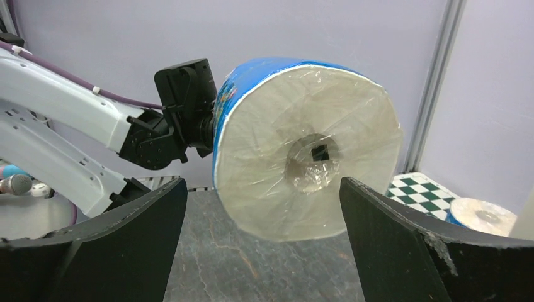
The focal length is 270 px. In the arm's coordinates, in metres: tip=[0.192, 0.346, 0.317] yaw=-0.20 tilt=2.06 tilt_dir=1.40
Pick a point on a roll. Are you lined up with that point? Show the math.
Roll: pixel (308, 131)
Spot straight below the gripper: (263, 183)
Error right in the picture ~ 0.021 m
Error up in the picture ~ 0.001 m
Picture right, in the arm's axes = (cos(yaw), sin(yaw)) = (cos(-0.20), sin(-0.20)) = (0.980, -0.199)
Picture up, in the arm's axes = (-sin(yaw), cos(yaw)) = (0.199, 0.980)
Move = error right * picture right + error up * picture up = 0.021 * (0.980, -0.199) + 0.001 * (0.199, 0.980) = (0.021, -0.003) m
New position = tip + move = (0.192, 0.346) + (0.021, -0.003) = (0.213, 0.343) m
Length of the move = sqrt(0.021**2 + (-0.003)**2) = 0.021 m
Lined up (within 0.02 m)? 0.021 >= 0.02, so no
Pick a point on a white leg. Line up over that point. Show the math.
White leg: pixel (34, 148)
Spot straight below the gripper: (263, 183)
Error right in the picture ~ -0.302 m
Error up in the picture ~ 0.195 m
Picture right, in the arm's axes = (cos(yaw), sin(yaw)) = (cos(-0.20), sin(-0.20)) = (0.980, -0.199)
Picture up, in the arm's axes = (-sin(yaw), cos(yaw)) = (0.199, 0.980)
Move = error right * picture right + error up * picture up = -0.302 * (0.980, -0.199) + 0.195 * (0.199, 0.980) = (-0.257, 0.251) m
New position = tip + move = (0.192, 0.346) + (-0.257, 0.251) = (-0.065, 0.597) m
Length of the move = sqrt((-0.257)**2 + 0.251**2) = 0.359 m
Already lined up (within 0.02 m)? 0.359 >= 0.02, so no
